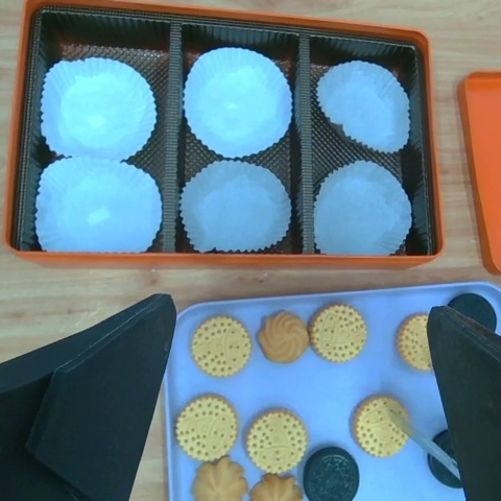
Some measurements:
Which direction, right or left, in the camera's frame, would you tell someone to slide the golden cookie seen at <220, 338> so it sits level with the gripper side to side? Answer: Right.
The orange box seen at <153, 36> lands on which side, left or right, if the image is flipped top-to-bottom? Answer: Left.
